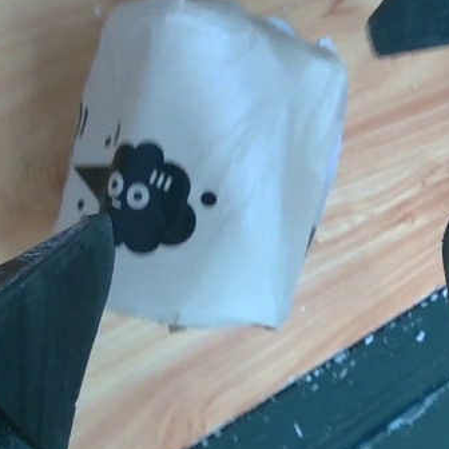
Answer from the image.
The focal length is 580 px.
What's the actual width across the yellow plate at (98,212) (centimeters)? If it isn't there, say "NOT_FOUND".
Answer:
NOT_FOUND
